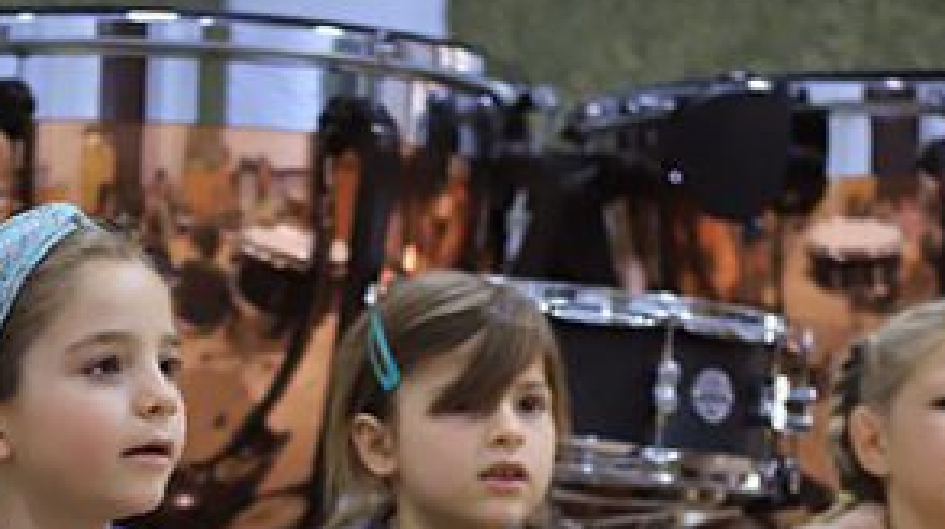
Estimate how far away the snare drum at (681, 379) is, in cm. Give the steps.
Edges: (510, 279), (792, 497)
Actual size ≈ 33.4 cm
Size in pixels = √((792 - 510)² + (497 - 279)²) = 356 px
Focal length ≈ 3150 px
Distance = focal length × actual size / size in pixels = 3150 × 33.4 / 356 = 295.5 cm
